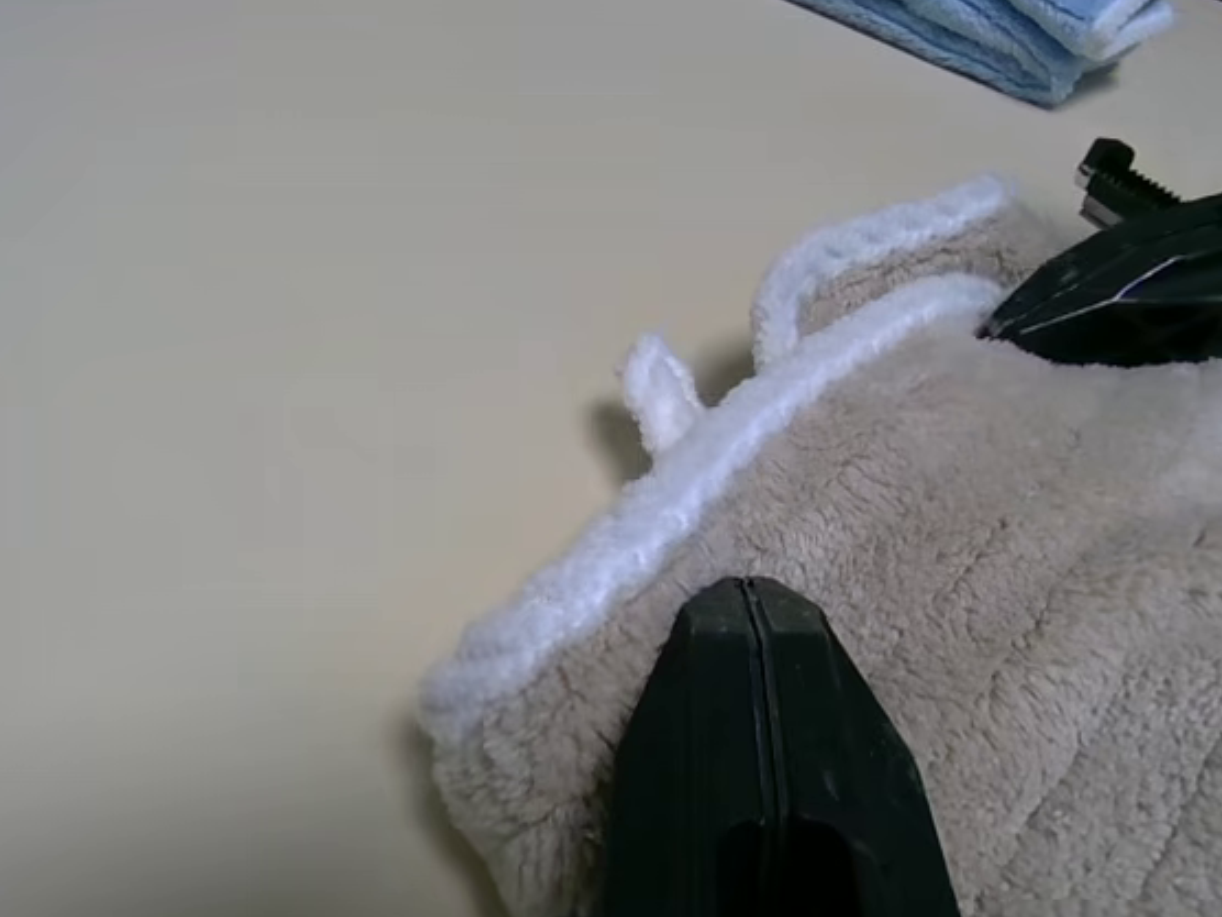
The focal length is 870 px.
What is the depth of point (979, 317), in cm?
21.2
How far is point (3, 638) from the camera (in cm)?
12.4
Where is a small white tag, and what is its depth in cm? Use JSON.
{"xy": [660, 392], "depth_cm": 17.7}
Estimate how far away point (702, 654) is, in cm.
12.8
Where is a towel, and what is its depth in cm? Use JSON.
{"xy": [1100, 601], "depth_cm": 15.8}
